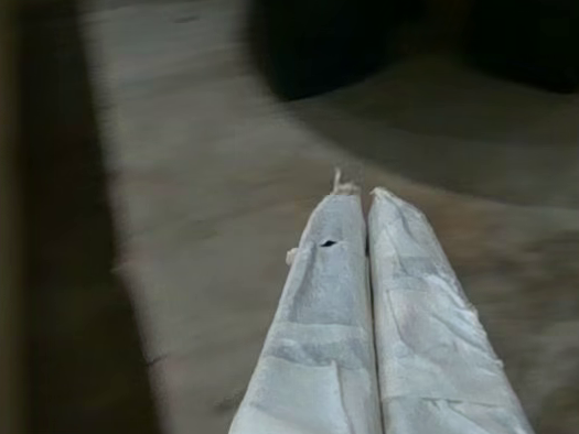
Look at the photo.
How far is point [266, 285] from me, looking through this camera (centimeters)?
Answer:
95.3 cm
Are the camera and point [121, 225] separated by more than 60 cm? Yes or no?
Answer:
yes
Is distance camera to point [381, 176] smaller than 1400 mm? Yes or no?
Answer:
yes
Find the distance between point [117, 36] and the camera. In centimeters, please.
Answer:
142.1 cm
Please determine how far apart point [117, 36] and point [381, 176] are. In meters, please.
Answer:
0.655 m
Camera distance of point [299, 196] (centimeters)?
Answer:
108.3 cm
